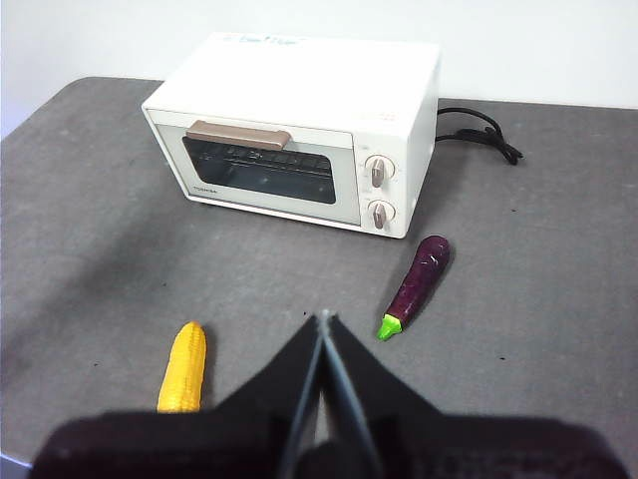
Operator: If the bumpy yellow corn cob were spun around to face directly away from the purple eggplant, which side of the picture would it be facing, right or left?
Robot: left
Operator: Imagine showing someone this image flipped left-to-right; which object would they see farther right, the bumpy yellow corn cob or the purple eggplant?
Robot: the bumpy yellow corn cob
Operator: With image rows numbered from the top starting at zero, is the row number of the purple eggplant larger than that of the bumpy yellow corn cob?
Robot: no
